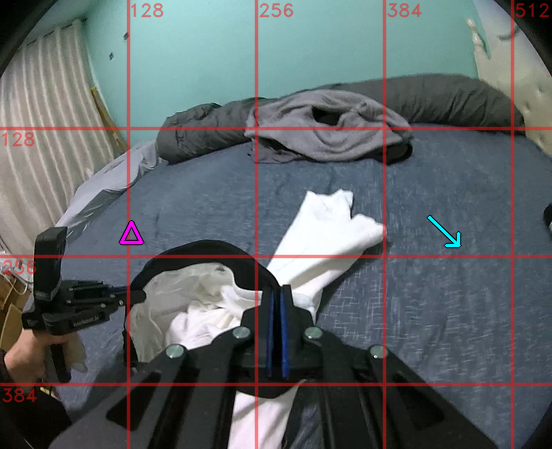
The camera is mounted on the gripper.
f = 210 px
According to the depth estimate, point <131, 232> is 54.8 cm from the camera.
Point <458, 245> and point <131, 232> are 77.9 cm apart.
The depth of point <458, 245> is 22.2 cm.
